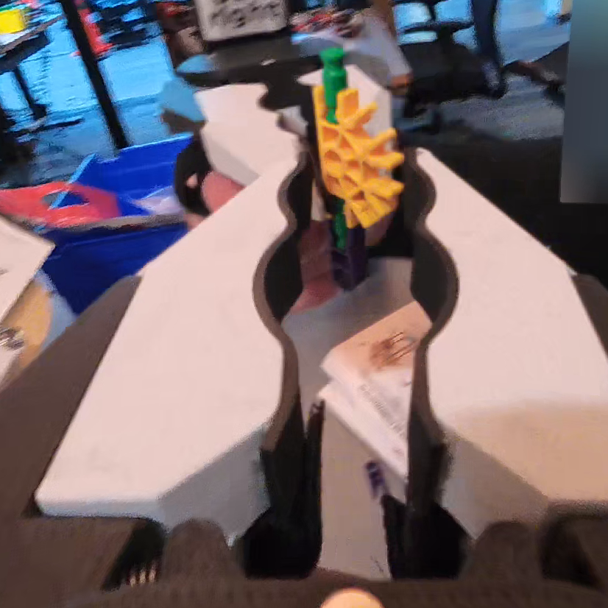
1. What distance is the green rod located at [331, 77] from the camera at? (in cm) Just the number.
13.3
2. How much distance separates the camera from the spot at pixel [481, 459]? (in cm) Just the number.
6.8
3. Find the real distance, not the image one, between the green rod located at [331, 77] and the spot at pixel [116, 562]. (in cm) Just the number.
10.7
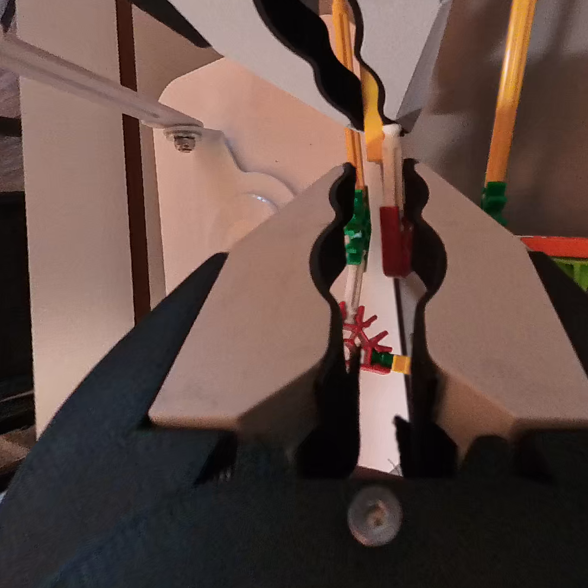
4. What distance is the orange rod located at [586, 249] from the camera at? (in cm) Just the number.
12.8
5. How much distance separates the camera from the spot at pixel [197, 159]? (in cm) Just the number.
26.9
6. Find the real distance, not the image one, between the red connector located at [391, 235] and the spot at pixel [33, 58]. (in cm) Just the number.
13.4
